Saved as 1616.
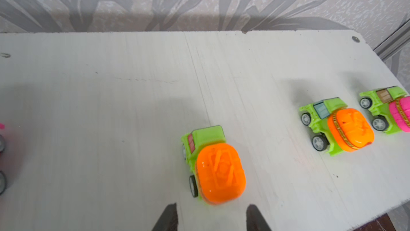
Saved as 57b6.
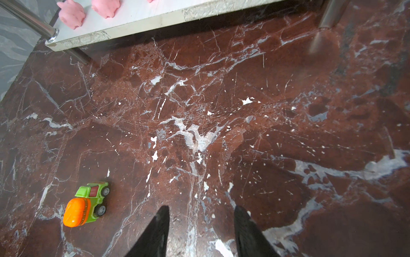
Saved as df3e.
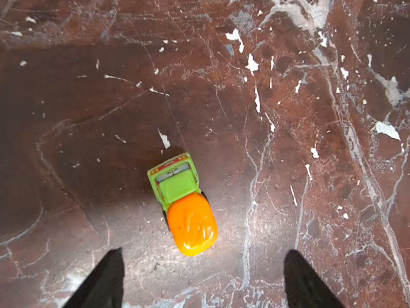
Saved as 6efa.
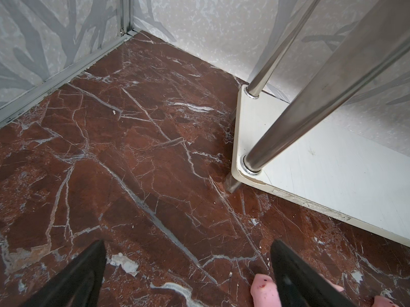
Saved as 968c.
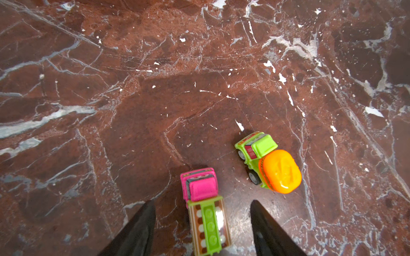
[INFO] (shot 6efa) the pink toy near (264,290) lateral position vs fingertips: 8.5 cm right
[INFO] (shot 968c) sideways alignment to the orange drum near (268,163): 5.1 cm right
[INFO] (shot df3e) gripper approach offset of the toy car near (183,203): 5.1 cm
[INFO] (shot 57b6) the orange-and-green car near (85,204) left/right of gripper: Left
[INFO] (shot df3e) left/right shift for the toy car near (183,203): 1.1 cm left
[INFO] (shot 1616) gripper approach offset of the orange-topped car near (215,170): 1.6 cm
